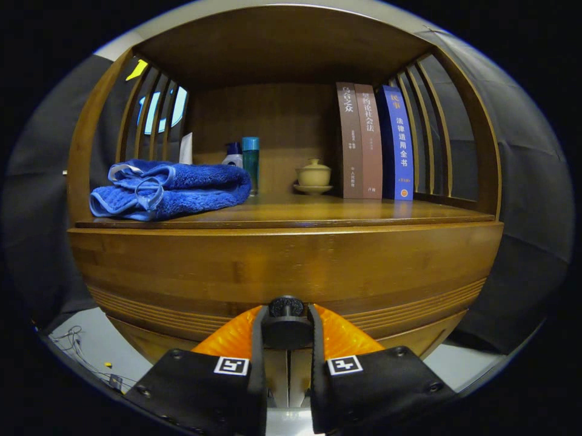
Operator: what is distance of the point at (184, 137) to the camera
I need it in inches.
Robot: 15
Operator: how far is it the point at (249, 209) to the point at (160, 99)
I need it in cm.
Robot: 38
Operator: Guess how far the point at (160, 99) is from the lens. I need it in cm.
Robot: 28
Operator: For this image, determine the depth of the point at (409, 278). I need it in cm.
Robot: 15
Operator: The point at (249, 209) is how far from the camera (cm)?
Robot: 21
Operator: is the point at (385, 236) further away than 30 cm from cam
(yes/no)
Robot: No
